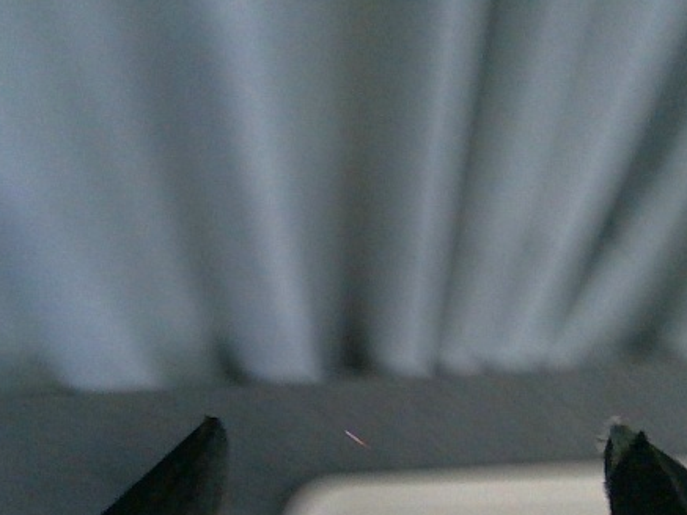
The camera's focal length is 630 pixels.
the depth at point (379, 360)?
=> 43.4 centimeters.
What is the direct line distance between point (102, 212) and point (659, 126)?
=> 29.7 centimeters.
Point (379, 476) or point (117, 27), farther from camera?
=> Point (379, 476).
